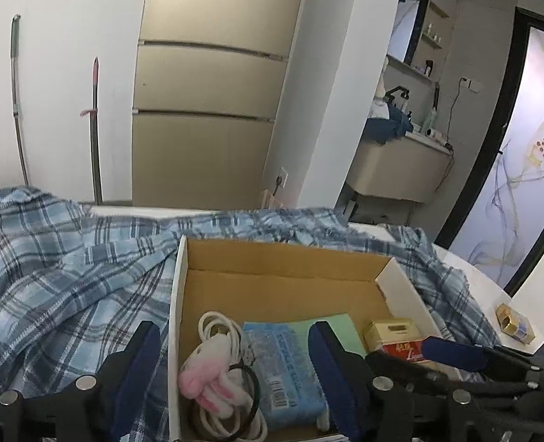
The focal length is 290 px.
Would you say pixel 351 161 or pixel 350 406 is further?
pixel 351 161

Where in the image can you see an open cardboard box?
[184,291]

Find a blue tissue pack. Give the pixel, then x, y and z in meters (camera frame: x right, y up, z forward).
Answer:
(282, 371), at (0.009, -0.102, 0.178)

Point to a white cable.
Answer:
[220,319]

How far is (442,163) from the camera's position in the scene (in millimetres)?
1582

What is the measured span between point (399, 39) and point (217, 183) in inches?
65.50

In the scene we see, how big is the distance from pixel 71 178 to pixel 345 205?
184.1 cm

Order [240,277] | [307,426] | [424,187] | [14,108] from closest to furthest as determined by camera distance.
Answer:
[307,426] < [240,277] < [14,108] < [424,187]

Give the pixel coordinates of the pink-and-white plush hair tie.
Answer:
(209, 373)

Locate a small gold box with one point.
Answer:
[515, 322]

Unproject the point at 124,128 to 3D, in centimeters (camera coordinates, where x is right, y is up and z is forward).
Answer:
(-74.7, 50.3, 130.0)

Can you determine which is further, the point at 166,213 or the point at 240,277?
the point at 166,213

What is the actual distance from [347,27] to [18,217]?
127.9 centimetres

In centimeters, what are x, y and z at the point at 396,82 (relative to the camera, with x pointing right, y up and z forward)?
(86.5, 95.3, 166.5)

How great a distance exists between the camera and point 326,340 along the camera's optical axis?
0.09 meters

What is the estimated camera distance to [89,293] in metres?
0.20

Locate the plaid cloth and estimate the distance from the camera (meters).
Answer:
(2, 301), 0.154 meters

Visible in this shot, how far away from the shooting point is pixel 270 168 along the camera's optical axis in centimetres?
170.4

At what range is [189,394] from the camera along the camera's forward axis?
13.9 cm

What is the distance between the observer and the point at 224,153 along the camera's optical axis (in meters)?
1.06

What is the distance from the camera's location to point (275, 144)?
64.10 inches

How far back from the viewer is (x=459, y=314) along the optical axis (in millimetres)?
282

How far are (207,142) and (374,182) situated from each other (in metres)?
0.94
